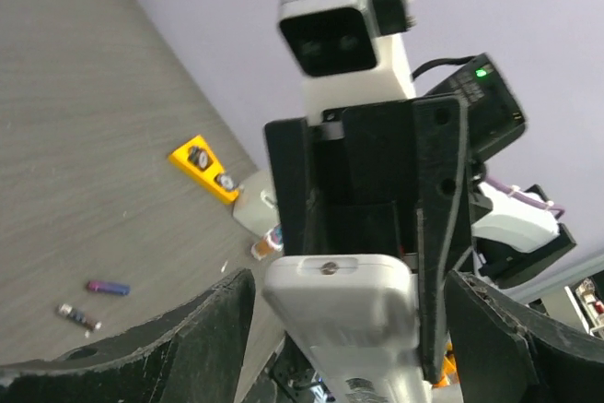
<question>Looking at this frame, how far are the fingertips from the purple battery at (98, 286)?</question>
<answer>42.0 cm.</answer>
